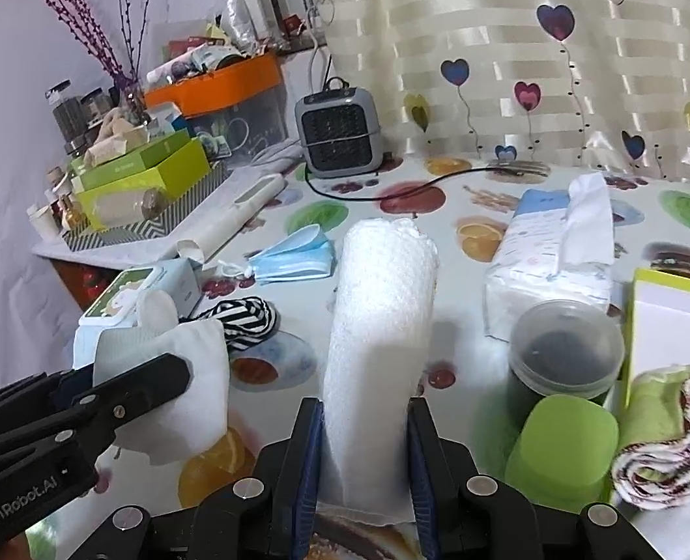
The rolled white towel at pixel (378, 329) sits 0.115 metres from the camera.
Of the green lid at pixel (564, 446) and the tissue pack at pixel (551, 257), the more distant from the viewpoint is the tissue pack.
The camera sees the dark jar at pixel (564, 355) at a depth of 0.189 metres.
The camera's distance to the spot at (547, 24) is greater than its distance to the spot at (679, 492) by 0.374 metres.
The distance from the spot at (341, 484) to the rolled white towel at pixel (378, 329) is 0.046 metres.
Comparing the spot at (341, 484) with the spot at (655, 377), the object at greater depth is the spot at (655, 377).
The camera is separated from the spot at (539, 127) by 0.570 metres.
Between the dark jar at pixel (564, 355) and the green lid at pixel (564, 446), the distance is 0.057 metres.
